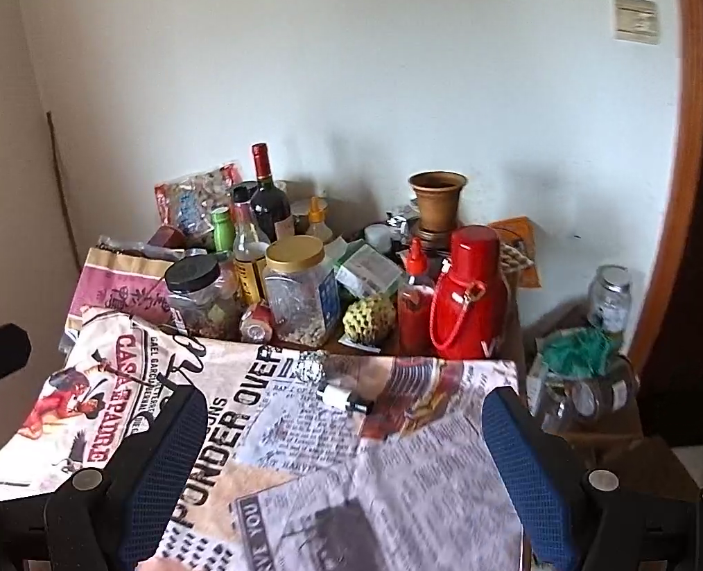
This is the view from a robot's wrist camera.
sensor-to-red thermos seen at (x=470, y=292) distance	50.7 cm
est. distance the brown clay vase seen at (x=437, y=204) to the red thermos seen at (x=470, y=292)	14.7 cm
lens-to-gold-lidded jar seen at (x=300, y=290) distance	63.3 cm
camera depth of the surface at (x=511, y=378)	53.1 cm
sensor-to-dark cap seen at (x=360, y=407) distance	53.7 cm
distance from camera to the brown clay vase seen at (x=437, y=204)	58.5 cm
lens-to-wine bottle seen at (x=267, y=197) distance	71.1 cm
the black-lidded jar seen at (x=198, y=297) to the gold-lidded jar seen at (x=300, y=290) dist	15.8 cm
